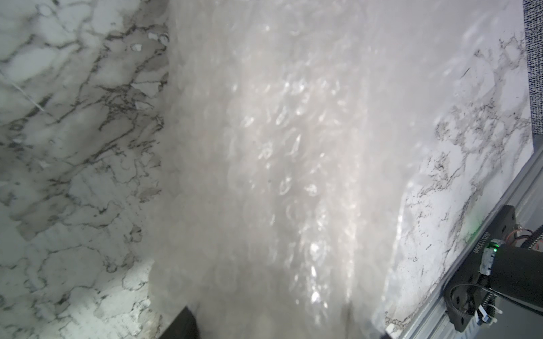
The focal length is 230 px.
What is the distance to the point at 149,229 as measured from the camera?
11.4 centimetres

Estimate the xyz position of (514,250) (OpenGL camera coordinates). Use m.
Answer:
(0.296, -0.093, -0.275)

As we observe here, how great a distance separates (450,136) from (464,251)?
0.152 meters

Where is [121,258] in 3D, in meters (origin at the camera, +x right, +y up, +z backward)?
(-0.075, -0.042, -0.109)

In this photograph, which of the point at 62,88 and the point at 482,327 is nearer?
the point at 62,88

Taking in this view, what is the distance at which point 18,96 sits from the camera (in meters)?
0.090

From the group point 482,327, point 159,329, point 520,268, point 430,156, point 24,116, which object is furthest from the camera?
point 482,327

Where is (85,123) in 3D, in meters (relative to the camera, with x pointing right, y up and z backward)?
(-0.083, 0.019, -0.100)

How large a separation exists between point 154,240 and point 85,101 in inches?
2.70

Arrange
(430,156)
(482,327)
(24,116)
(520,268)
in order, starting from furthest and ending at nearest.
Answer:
(482,327) > (520,268) > (430,156) > (24,116)

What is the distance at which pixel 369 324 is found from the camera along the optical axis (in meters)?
0.084

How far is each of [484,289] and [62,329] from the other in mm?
428

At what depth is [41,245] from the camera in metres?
0.094

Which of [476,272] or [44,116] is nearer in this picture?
[44,116]

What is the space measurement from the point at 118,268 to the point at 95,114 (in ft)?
0.230

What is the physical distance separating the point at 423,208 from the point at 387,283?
8.4 centimetres

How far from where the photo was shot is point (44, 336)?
0.095 meters

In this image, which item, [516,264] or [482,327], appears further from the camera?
[482,327]

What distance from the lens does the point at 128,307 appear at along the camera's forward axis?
111 millimetres

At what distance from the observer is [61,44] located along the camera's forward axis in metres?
0.096

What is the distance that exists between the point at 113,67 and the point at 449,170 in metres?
0.315

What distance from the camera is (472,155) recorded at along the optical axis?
0.283 m

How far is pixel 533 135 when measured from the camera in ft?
1.256
